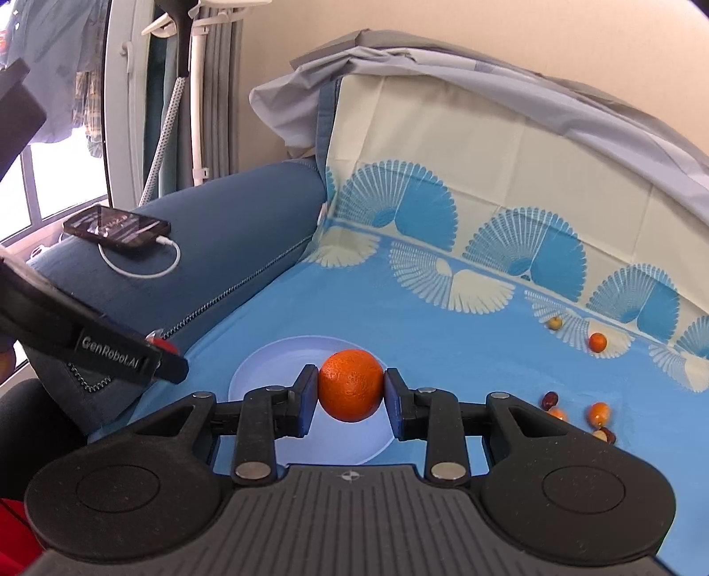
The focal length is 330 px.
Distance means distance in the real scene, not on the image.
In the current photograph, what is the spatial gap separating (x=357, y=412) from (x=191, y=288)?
355mm

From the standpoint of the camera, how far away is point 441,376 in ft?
1.44

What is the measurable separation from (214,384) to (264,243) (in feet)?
0.86

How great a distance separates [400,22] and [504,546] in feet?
3.11

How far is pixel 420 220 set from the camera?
26.46 inches

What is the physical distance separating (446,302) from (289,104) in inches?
22.83

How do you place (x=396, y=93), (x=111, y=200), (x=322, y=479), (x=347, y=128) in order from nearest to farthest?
(x=322, y=479)
(x=396, y=93)
(x=347, y=128)
(x=111, y=200)

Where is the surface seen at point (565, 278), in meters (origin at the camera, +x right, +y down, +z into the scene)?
(0.447, -0.041, 0.593)

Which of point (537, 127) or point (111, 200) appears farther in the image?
point (111, 200)

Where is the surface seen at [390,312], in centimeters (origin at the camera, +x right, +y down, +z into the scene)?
(6.2, 2.4, 55.3)

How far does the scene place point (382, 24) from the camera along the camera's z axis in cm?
64.4

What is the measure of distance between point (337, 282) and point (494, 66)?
561mm

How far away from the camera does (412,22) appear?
0.61 meters

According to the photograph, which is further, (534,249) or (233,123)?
(233,123)

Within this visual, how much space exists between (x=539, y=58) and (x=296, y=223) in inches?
26.88

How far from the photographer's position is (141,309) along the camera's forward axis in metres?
0.33

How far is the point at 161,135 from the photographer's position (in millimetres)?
647

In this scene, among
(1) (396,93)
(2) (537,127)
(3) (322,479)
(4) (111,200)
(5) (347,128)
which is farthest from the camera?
(4) (111,200)

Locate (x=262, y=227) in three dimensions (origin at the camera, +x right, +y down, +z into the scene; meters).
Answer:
(-0.152, -0.117, 0.536)

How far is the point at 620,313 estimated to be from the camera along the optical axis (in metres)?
0.56

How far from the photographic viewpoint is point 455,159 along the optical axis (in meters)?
0.61

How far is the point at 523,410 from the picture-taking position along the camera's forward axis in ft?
0.26

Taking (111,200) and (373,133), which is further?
(111,200)
